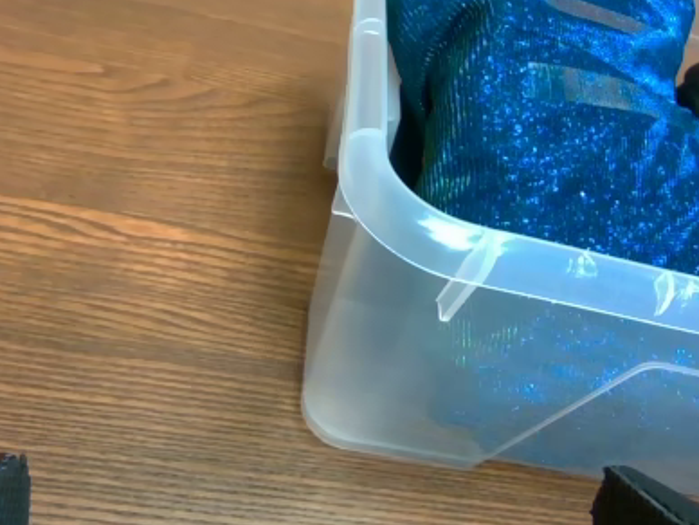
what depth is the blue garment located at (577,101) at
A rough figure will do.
8 inches

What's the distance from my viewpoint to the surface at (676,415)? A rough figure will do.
7 inches

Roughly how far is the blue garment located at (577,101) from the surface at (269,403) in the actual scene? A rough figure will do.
6 inches

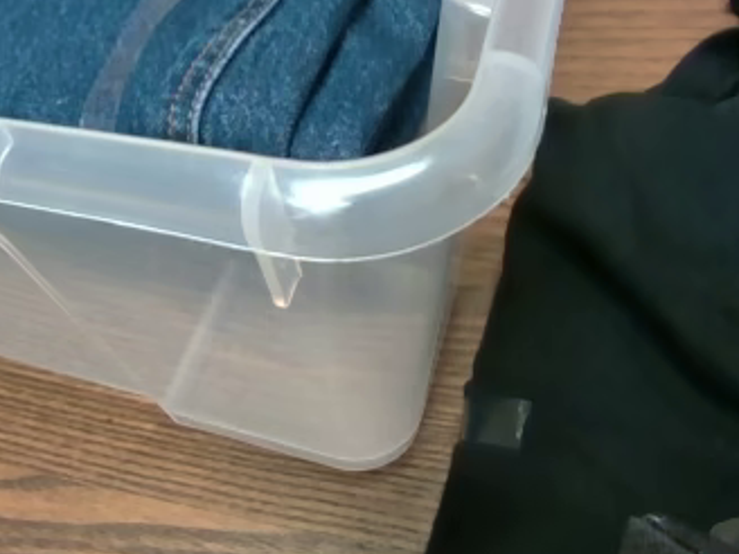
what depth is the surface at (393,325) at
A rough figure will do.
6 inches

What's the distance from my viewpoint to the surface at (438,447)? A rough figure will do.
8 inches

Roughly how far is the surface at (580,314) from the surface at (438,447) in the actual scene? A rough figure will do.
2 inches

